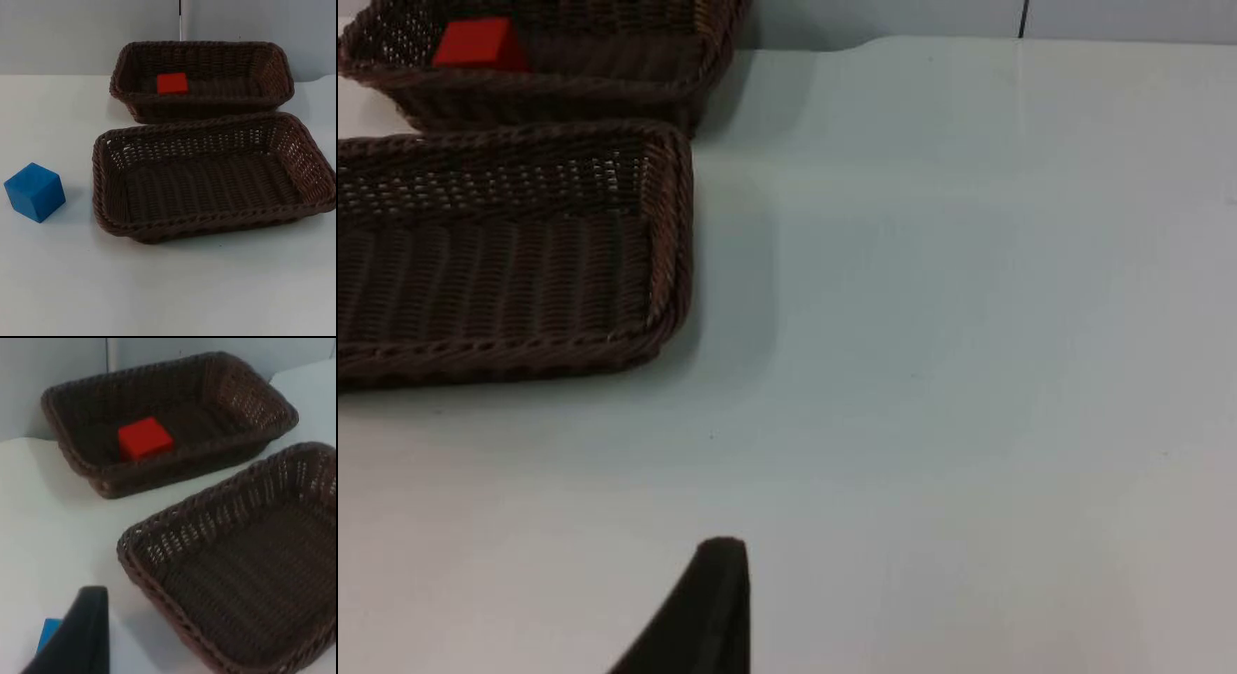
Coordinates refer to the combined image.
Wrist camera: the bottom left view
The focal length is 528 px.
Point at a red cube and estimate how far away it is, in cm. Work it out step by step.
Pixel: (145, 439)
Endpoints: (119, 446), (167, 431)
Span in pixels = √((167 - 119)² + (446 - 431)²) = 50 px
Actual span ≈ 6.0 cm
Distance from the camera = focal length · actual span / span in pixels = 528 · 6.0 / 50 = 63.4 cm
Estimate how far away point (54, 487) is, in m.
0.66
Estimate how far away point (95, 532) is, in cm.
59.9
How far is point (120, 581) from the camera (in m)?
0.55
